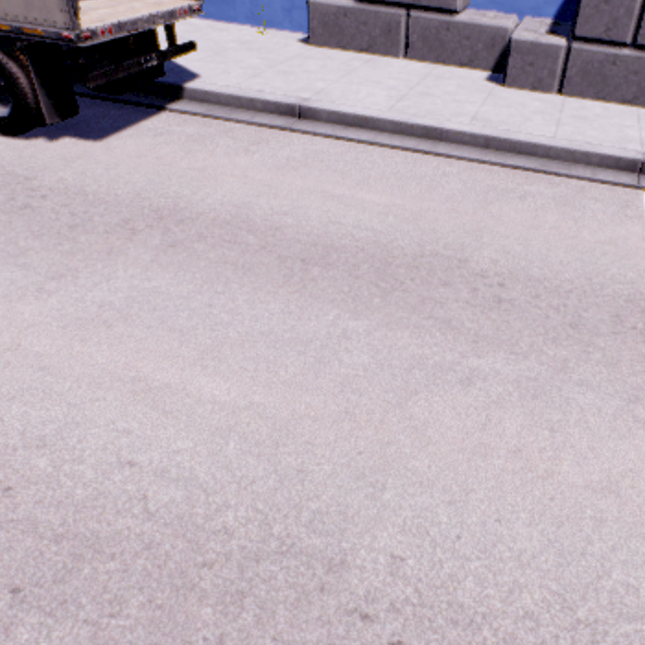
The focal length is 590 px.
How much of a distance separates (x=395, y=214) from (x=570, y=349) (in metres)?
2.89

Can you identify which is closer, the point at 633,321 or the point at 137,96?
the point at 633,321

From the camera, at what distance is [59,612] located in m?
3.01

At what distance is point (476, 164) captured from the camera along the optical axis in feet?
27.2

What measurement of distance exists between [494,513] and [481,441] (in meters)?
0.62

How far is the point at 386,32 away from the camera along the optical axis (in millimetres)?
12066

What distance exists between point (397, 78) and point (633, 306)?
7161mm

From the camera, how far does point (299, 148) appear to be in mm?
8665

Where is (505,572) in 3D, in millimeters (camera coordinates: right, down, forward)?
(1017, 1388, 3007)

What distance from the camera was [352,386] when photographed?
4.40 metres

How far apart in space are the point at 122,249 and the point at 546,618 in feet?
16.6

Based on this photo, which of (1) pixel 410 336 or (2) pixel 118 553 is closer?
(2) pixel 118 553

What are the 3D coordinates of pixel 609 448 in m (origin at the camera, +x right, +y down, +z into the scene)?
(1.99, 0.87, 3.75)

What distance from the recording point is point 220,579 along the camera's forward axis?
3.10 meters

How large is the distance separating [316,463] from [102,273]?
3.07 m

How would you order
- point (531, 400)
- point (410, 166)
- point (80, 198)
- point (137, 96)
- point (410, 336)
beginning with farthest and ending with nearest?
point (137, 96), point (410, 166), point (80, 198), point (410, 336), point (531, 400)

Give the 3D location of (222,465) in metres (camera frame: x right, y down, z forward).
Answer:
(-0.61, 0.92, 3.79)

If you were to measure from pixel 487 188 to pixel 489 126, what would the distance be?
1745 millimetres

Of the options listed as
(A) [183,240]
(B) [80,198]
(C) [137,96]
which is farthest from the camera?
(C) [137,96]

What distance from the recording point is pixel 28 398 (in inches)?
173

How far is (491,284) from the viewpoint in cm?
561

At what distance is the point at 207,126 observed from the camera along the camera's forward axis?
30.7 ft

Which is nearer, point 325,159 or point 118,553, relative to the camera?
point 118,553
